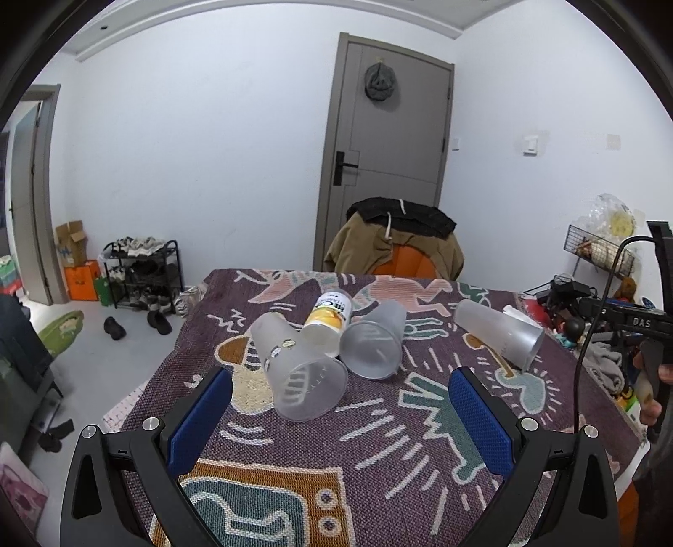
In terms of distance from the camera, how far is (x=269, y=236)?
67.91 inches

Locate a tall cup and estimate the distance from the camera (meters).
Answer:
(498,332), 0.400 meters

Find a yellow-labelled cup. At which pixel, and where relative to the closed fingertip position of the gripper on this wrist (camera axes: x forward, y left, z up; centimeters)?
[330,322], offset (22.7, 1.1, -0.6)

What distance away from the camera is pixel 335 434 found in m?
0.259

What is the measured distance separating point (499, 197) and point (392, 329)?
4.150 ft

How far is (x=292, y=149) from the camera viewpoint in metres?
1.483

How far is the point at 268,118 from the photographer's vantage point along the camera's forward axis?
1.356 meters

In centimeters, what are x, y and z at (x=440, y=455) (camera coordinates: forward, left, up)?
(23.6, -11.5, -18.5)

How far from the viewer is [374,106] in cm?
140.6

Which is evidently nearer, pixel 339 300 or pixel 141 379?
pixel 339 300

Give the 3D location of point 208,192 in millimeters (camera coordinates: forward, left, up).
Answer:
(1504, 883, 676)

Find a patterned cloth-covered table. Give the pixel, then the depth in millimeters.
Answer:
[420,454], 239 millimeters

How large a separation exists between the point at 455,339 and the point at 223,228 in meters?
1.650

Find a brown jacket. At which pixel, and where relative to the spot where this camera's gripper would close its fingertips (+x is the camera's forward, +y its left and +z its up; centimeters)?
(396, 239), offset (100.9, -26.1, 27.6)

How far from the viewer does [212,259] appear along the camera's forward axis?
5.644 feet

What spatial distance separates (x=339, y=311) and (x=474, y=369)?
248mm

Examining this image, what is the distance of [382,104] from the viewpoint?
140.3cm

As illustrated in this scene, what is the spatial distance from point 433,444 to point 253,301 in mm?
403

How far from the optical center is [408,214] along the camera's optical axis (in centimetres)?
112.6

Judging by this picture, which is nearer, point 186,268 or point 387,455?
point 387,455

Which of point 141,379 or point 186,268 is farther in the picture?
point 186,268
